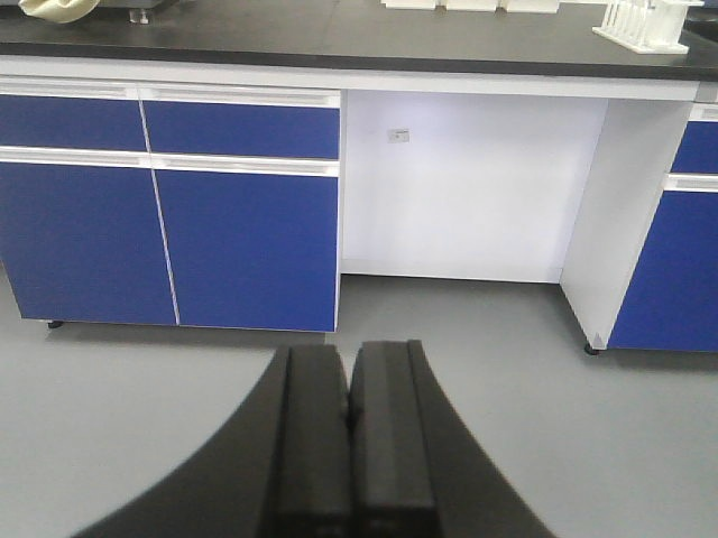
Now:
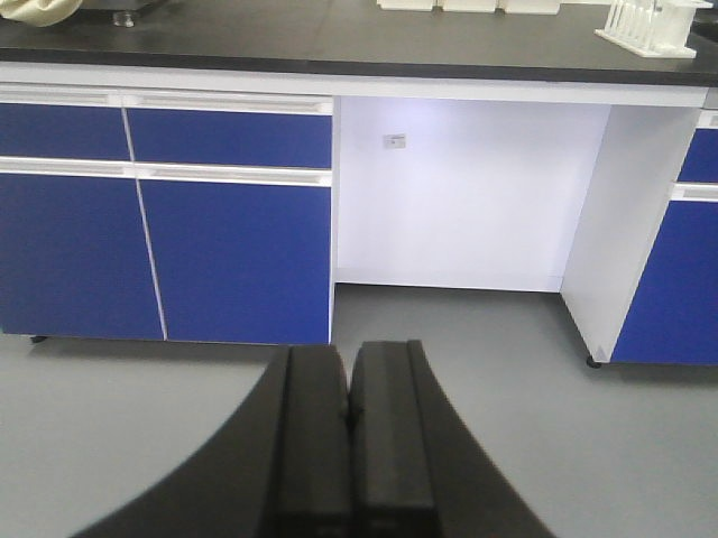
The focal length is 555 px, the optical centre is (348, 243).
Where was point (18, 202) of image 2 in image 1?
[38, 191]
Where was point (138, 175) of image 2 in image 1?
[154, 165]
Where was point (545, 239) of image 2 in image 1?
[545, 231]
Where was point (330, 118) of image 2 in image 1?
[337, 110]
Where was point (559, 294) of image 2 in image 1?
[558, 285]
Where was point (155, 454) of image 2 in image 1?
[169, 432]
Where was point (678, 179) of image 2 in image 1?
[671, 170]
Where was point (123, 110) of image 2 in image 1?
[140, 102]
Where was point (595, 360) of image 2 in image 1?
[592, 347]
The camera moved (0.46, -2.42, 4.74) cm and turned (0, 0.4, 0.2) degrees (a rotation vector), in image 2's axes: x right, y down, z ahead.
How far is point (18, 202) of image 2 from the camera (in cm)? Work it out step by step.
Same point in image 1: (38, 191)
Lens distortion: small
Corrected for the turn = (38, 191) rotated by (0, -0.4, -0.2) degrees = (33, 192)
Parallax in x = 33 − 18 = 15 px
Pixels from centre = 33 − 348 = -315 px
Depth = (focal length × move right − pixels from centre × move ahead) ÷ parallax = (555 × 0.46 − (-315) × 4.74) ÷ 15 = (255.3 − (-1493.1)) ÷ 15 = 1748.4 ÷ 15 = 116.6 cm
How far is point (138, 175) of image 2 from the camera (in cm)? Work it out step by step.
Same point in image 1: (154, 165)
Lens distortion: small
Corrected for the turn = (154, 165) rotated by (0, -0.4, -0.2) degrees = (149, 165)
Parallax in x = 149 − 138 = 11 px
Pixels from centre = 149 − 348 = -199 px
Depth = (focal length × move right − pixels from centre × move ahead) ÷ parallax = (555 × 0.46 − (-199) × 4.74) ÷ 11 = (255.3 − (-943.26)) ÷ 11 = 1198.56 ÷ 11 = 109.0 cm
